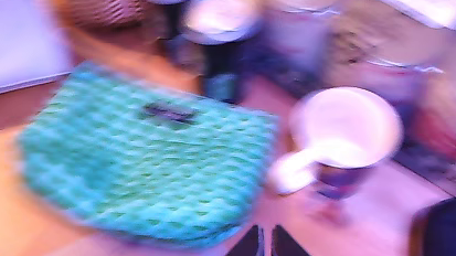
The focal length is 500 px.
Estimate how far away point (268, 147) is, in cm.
47.4
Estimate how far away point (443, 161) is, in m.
0.458
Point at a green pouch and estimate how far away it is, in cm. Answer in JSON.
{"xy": [145, 161], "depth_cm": 46.6}
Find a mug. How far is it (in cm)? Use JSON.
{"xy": [346, 128], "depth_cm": 43.2}
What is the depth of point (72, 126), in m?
0.472
